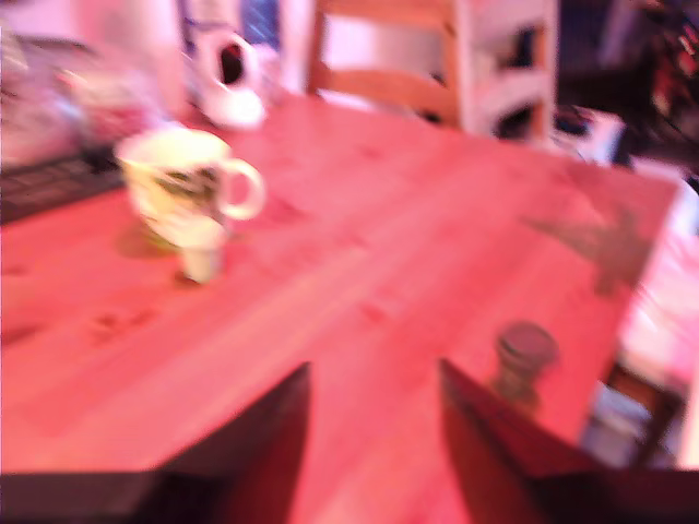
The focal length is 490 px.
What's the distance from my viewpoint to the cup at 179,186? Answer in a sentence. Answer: The distance between the lens and the cup at 179,186 is 39.3 cm.
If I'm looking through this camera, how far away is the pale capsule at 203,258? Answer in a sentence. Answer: The picture puts the pale capsule at 203,258 at a depth of 38.1 cm.
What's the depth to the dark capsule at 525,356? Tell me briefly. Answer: The dark capsule at 525,356 sits 27.3 cm from the camera.
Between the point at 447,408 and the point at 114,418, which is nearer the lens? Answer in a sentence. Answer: When the point at 114,418 and the point at 447,408 are compared by distance to the camera, the closer is the point at 447,408.
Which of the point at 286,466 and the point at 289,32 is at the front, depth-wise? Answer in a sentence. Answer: In this photo, of the point at 286,466 and the point at 289,32, the one closer to the camera is the point at 286,466.
